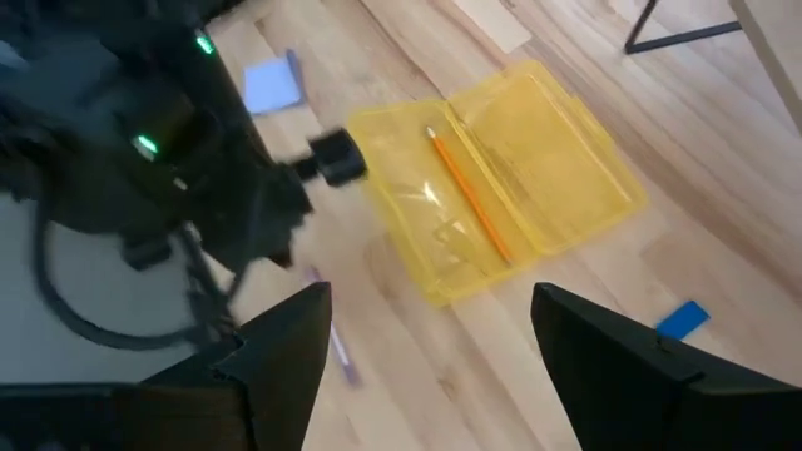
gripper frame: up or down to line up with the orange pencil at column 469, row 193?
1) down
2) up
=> 1
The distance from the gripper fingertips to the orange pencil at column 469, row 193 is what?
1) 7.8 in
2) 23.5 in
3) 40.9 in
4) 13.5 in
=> 4
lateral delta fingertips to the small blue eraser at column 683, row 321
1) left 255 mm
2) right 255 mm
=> 2
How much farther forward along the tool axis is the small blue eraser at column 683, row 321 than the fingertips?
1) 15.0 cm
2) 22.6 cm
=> 2
